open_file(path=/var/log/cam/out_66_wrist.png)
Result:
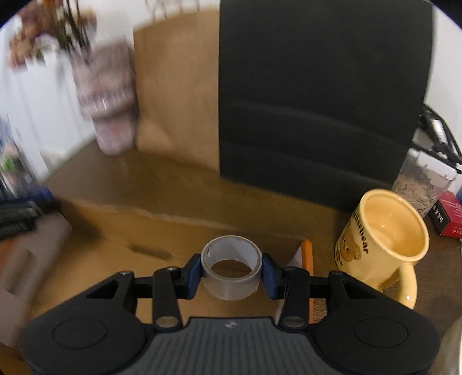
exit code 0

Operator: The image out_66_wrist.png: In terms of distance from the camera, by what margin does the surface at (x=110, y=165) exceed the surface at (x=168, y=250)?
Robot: Relative to the surface at (x=168, y=250), the surface at (x=110, y=165) is further back by 6 inches.
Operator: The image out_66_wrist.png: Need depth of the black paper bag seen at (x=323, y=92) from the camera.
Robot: The picture puts the black paper bag seen at (x=323, y=92) at a depth of 8 inches.
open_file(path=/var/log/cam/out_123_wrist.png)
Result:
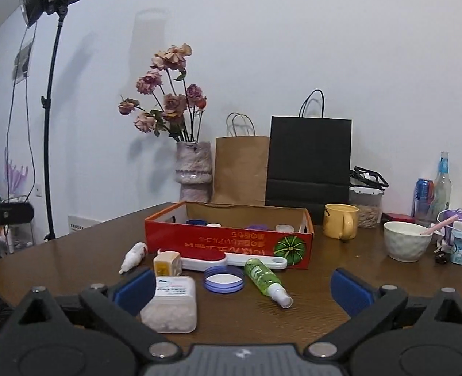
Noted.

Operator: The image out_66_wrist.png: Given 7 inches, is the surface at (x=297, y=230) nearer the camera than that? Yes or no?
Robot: No
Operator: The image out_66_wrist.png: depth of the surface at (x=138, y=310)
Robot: Measured from the camera, the surface at (x=138, y=310) is 7 inches away.
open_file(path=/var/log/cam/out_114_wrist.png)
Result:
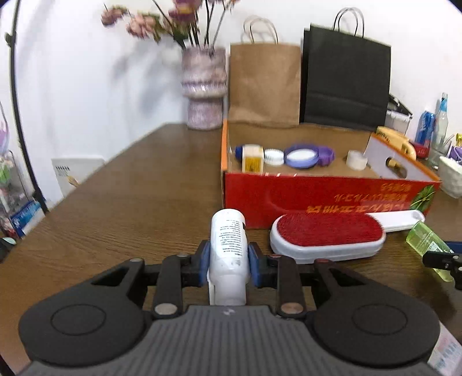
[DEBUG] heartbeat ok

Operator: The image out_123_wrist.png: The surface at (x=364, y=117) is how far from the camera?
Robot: The surface at (x=364, y=117) is at a depth of 32 inches.
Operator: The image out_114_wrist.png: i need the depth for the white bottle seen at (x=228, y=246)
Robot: The camera's distance to the white bottle seen at (x=228, y=246) comes out to 5 inches.
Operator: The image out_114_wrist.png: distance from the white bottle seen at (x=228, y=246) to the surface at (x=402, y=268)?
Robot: The white bottle seen at (x=228, y=246) and the surface at (x=402, y=268) sit about 8 inches from each other.
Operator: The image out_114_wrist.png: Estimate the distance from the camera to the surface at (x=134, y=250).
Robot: The range from the camera to the surface at (x=134, y=250) is 8 inches.
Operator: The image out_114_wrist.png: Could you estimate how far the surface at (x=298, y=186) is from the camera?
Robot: The estimated depth of the surface at (x=298, y=186) from the camera is 8 inches.
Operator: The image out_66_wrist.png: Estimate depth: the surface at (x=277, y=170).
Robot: The z-distance from the camera to the surface at (x=277, y=170) is 11 inches.
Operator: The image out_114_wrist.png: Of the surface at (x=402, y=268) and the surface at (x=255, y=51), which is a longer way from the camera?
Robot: Between the surface at (x=402, y=268) and the surface at (x=255, y=51), the object deeper in the scene is the surface at (x=255, y=51).
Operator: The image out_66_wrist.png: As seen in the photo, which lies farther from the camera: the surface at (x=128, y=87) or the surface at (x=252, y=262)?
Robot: As for the surface at (x=128, y=87) and the surface at (x=252, y=262), the farther away is the surface at (x=128, y=87).
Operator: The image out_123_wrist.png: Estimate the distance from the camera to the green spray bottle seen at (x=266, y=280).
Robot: The green spray bottle seen at (x=266, y=280) has a depth from the camera of 15 inches.
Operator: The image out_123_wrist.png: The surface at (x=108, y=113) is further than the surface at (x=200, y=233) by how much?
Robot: The surface at (x=108, y=113) is farther from the camera than the surface at (x=200, y=233) by 28 inches.
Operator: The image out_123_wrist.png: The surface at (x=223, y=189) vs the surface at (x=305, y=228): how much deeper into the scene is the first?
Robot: The extra depth of the surface at (x=223, y=189) over the surface at (x=305, y=228) is 14 inches.
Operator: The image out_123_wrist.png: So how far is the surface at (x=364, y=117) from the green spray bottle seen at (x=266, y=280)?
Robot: The real-world distance between the surface at (x=364, y=117) and the green spray bottle seen at (x=266, y=280) is approximately 27 inches.
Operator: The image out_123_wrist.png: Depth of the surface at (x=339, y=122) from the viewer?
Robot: The picture puts the surface at (x=339, y=122) at a depth of 29 inches.
